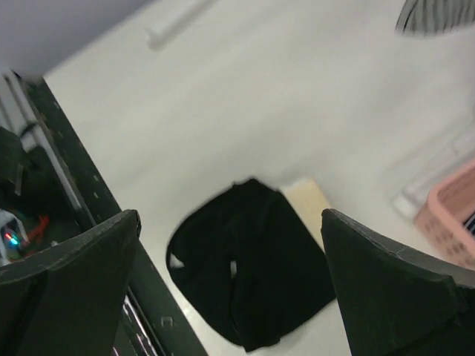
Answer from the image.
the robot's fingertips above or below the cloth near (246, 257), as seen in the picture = above
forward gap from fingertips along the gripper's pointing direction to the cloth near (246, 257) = 7.2cm
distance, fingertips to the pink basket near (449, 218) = 22.2cm
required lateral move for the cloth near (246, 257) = right
